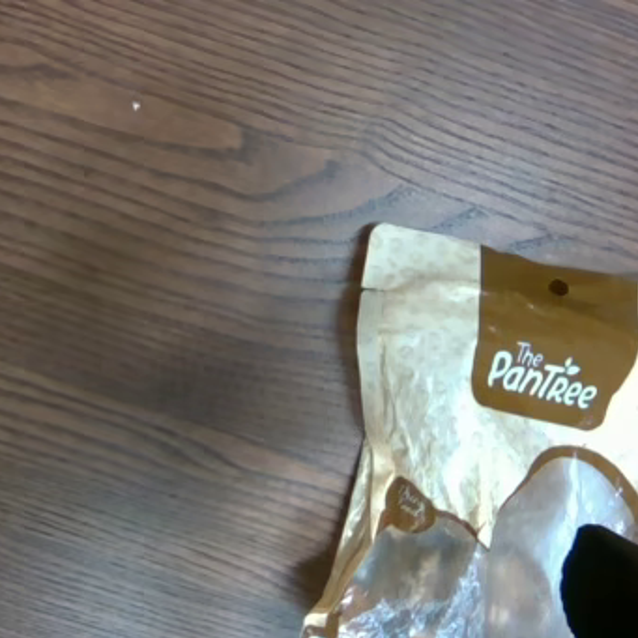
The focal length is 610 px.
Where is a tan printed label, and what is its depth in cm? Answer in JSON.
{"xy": [560, 330], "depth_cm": 22.8}
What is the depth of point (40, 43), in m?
0.24
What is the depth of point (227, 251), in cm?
25.1
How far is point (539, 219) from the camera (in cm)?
24.8
